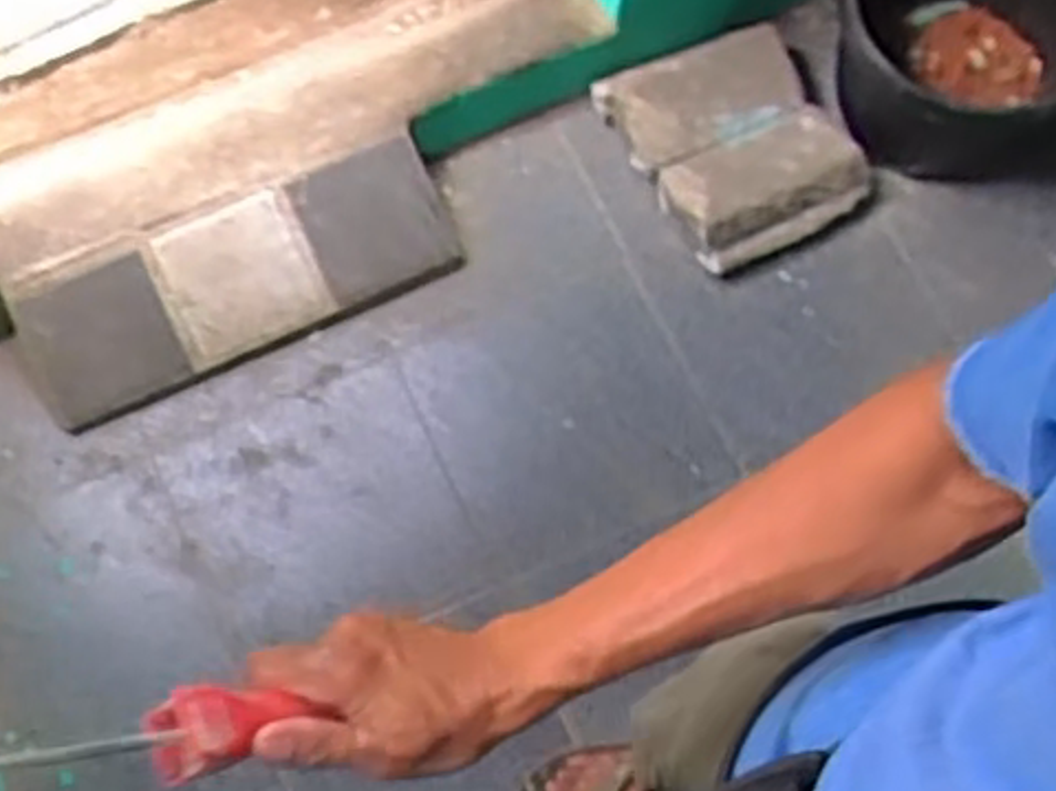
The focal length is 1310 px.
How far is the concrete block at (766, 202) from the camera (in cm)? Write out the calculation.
Endpoints: (680, 229), (859, 148)
Real span ≈ 23.4 cm
Span in pixels = √((859 - 680)² + (229 - 148)²) = 196 px
Depth = focal length × real span / span in pixels = 1310 × 23.4 / 196 = 156.4 cm
